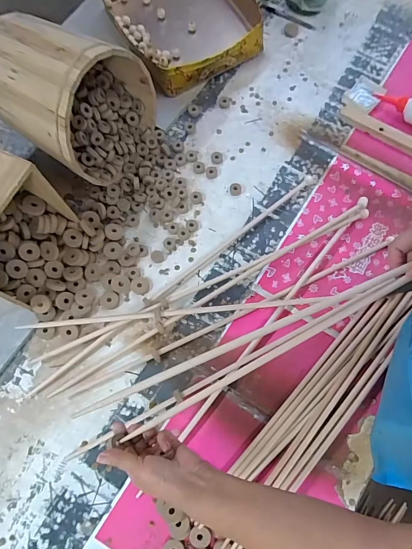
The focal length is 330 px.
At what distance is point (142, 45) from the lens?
85.7 cm

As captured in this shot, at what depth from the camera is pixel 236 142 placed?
30.68 inches

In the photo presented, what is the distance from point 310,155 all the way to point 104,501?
0.785 metres

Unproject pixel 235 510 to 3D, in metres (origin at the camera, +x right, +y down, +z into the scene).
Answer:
(0.031, 0.254, 0.323)

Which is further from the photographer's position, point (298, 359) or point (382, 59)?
point (382, 59)

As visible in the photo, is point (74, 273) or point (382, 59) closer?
point (74, 273)

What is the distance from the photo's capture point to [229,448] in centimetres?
55.2

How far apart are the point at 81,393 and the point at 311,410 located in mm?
421

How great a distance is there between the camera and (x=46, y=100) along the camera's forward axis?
1.975 ft

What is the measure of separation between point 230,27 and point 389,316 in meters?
0.774

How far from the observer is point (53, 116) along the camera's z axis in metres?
0.600

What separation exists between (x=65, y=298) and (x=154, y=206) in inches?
10.09

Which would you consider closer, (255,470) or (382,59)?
(255,470)

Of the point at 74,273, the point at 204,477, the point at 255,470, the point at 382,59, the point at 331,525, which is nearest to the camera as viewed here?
the point at 331,525

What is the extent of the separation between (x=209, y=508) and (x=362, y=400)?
0.352m

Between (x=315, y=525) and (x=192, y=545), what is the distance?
317 millimetres

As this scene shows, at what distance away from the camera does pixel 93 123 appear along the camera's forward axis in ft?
2.348

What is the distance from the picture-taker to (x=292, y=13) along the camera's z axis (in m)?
0.864

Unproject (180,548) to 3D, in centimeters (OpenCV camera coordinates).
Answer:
(-4.2, 44.6, 48.7)

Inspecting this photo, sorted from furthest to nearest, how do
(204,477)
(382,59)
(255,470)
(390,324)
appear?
1. (382,59)
2. (390,324)
3. (255,470)
4. (204,477)

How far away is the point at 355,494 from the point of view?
0.492 metres

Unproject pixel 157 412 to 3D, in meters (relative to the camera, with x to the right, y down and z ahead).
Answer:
(-0.084, 0.249, 0.570)

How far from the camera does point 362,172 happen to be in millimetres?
718
